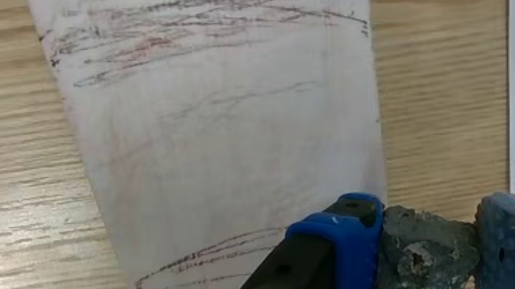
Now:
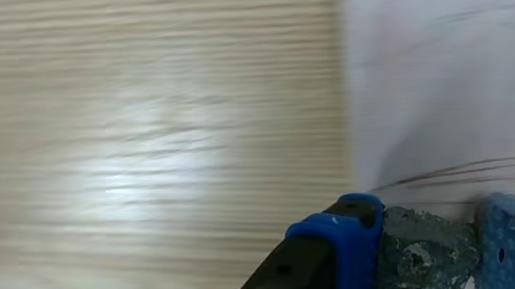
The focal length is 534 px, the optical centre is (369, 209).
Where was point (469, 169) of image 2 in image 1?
[227, 245]
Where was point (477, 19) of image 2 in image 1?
[196, 114]
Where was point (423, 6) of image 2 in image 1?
[144, 108]
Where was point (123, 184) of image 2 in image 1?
out of view
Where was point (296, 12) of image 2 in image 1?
[39, 120]
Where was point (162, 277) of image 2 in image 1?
out of view
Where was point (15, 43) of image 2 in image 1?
out of view
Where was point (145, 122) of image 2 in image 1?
out of view
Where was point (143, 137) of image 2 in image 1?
out of view
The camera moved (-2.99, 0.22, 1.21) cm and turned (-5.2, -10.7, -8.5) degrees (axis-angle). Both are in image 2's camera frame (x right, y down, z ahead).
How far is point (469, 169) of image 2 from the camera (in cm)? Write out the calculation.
In image 1: (227, 245)
Lens distortion: small
With the camera's turn undone = (227, 245) rotated by (5.2, 10.7, 8.5) degrees = (330, 183)
Shift in x = 330 − 469 = -139 px
Pixels from centre = 330 − 369 = -39 px
Depth = (focal length × move right − pixels from centre × move ahead) ÷ shift = (534 × (-2.99) − (-39) × 1.21) ÷ (-139) = (-1596.66 − (-47.19)) ÷ (-139) = -1549.47 ÷ (-139) = 11.1 cm
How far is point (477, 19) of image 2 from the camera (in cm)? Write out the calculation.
In image 1: (196, 114)
Lens distortion: small
With the camera's turn undone = (196, 114) rotated by (5.2, 10.7, 8.5) degrees = (317, 51)
Shift in x = 317 − 477 = -160 px
Pixels from centre = 317 − 369 = -52 px
Depth = (focal length × move right − pixels from centre × move ahead) ÷ shift = (534 × (-2.99) − (-52) × 1.21) ÷ (-160) = (-1596.66 − (-62.92)) ÷ (-160) = -1533.74 ÷ (-160) = 9.6 cm
